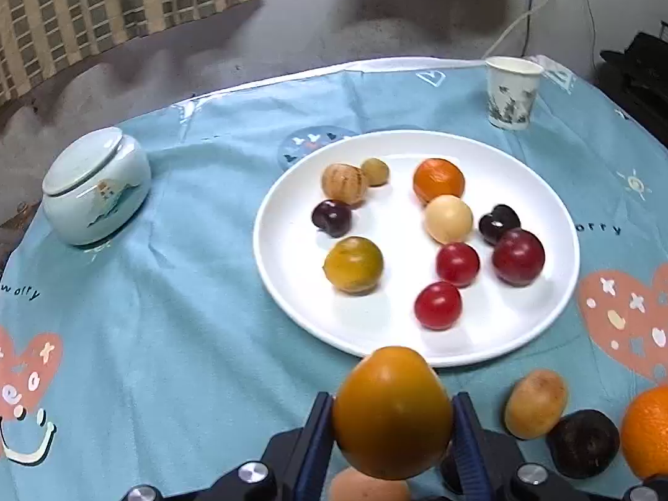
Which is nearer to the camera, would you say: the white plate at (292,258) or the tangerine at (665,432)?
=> The tangerine.
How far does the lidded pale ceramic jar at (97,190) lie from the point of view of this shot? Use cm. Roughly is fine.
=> Approximately 27 centimetres.
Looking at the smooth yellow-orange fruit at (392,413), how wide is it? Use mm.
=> I'd estimate 36 millimetres.
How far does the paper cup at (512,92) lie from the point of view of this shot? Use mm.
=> Close to 380 millimetres.
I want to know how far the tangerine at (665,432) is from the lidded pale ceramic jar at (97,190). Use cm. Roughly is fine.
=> Just about 45 centimetres.
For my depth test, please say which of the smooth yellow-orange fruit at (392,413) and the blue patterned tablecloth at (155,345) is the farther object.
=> The farther one is the blue patterned tablecloth.
